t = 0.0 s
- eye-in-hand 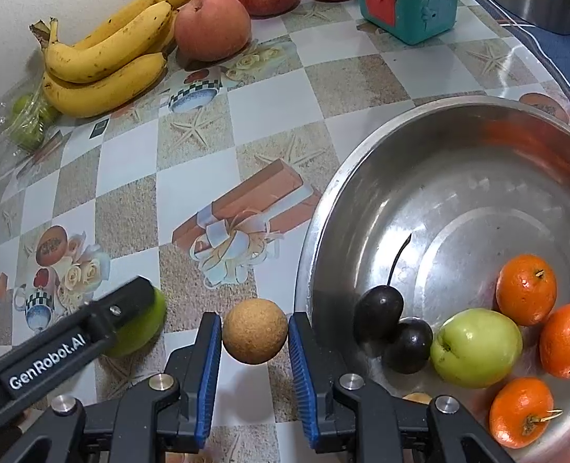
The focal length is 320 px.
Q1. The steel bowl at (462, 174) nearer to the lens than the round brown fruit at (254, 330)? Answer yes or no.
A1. no

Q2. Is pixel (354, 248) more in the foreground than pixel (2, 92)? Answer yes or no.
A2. yes

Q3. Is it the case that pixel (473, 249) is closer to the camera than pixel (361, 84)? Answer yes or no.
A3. yes

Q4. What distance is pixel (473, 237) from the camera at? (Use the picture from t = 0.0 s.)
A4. 6.5 inches

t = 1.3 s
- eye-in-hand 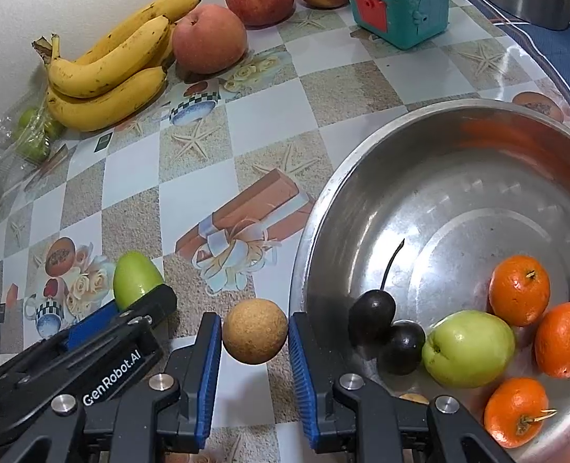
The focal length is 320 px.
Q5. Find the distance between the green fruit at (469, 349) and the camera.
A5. 4.6 inches

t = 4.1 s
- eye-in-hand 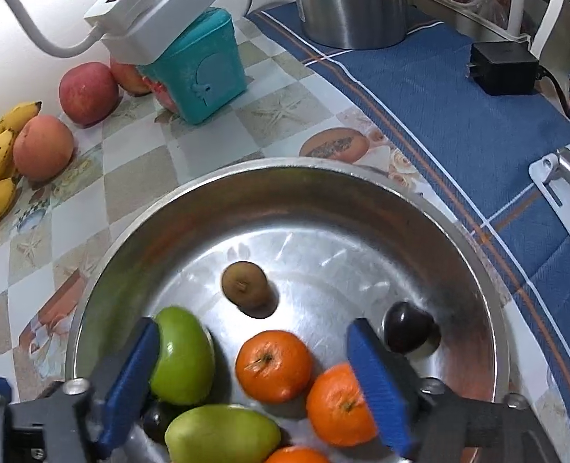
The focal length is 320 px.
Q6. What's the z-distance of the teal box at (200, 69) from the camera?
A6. 9.0 inches

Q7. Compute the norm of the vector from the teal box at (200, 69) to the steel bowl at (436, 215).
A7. 8.0 inches

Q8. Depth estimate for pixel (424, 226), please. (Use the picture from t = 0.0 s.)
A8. 6.9 inches

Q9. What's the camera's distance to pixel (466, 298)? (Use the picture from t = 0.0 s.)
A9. 6.1 inches

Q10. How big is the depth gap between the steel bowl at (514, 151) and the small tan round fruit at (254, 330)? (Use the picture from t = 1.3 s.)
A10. 2.1 inches

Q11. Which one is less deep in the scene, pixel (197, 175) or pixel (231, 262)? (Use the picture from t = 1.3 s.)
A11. pixel (231, 262)

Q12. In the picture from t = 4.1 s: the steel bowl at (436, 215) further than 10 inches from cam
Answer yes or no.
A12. no

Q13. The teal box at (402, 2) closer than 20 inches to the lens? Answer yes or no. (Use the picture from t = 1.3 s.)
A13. yes

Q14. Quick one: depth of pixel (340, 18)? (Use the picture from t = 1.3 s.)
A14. 10.7 inches

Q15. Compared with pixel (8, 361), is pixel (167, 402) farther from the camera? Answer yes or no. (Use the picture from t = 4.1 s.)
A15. no

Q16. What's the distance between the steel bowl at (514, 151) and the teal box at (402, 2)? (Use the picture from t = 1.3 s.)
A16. 5.4 inches

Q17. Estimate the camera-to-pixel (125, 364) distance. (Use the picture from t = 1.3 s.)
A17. 4.0 inches

